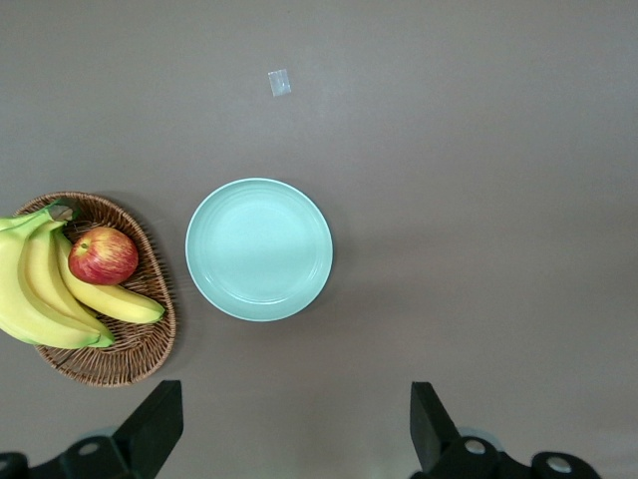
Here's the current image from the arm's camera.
1. hey which is further back, point column 566, row 372 or point column 259, row 47
That would be point column 566, row 372.
2. What is the depth value of point column 432, row 221?
About 54.0 cm from the camera.
3. Estimate the distance from the camera to point column 96, row 291.
Approximately 50.1 cm.
4. Estimate how far from the lens point column 556, row 298 is.
It's 56.4 cm away.
5. What's the range from the camera to point column 323, row 57?
Roughly 49.4 cm.
6. Point column 185, row 140 is how far from the camera?
Roughly 51.3 cm.
